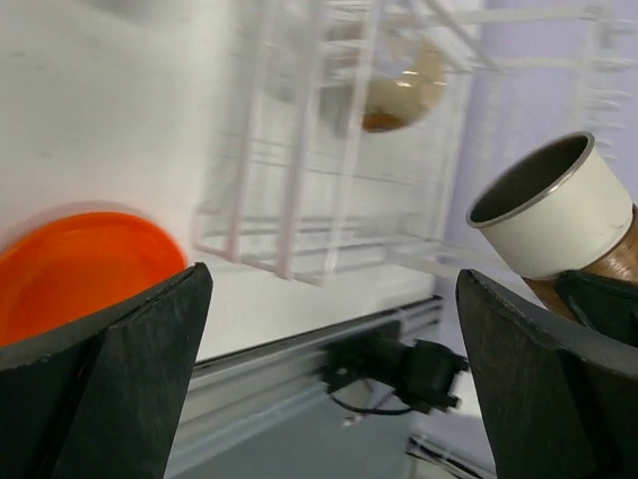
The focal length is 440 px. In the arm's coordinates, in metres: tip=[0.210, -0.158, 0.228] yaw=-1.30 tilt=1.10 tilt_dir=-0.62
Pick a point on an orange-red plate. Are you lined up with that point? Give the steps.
Orange-red plate: pixel (86, 262)
Where the gripper would land if lowered vertically: (38, 193)
Gap right in the image ≈ 0.017 m
Gap up in the image ≈ -0.049 m
Image right, in the arm's axes = (cos(yaw), sin(yaw)) = (cos(-1.30), sin(-1.30)) = (0.267, -0.964)
Image up, in the arm's axes = (-sin(yaw), cos(yaw)) = (0.964, 0.267)
Move = gap right × image right + gap up × image up = 0.017 × (0.267, -0.964) + (-0.049) × (0.964, 0.267) = (-0.043, -0.029) m
New position = tip + move = (0.210, -0.158) + (-0.043, -0.029) = (0.167, -0.187) m
Length of the move = √((-0.043)² + (-0.029)²) = 0.052 m
Lined up (within 0.02 m)? 0.052 ≥ 0.02, so no
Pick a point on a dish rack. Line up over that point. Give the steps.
Dish rack: pixel (312, 197)
Where the gripper would land if lowered vertically: (38, 193)
Gap right in the image ≈ 0.264 m
Gap up in the image ≈ -0.051 m
Image right, in the arm's axes = (cos(yaw), sin(yaw)) = (cos(-1.30), sin(-1.30)) = (0.267, -0.964)
Image up, in the arm's axes = (-sin(yaw), cos(yaw)) = (0.964, 0.267)
Move = gap right × image right + gap up × image up = 0.264 × (0.267, -0.964) + (-0.051) × (0.964, 0.267) = (0.021, -0.268) m
New position = tip + move = (0.210, -0.158) + (0.021, -0.268) = (0.231, -0.426) m
Length of the move = √(0.021² + (-0.268)²) = 0.269 m
Lined up before the move (within 0.02 m)? 0.269 ≥ 0.02, so no
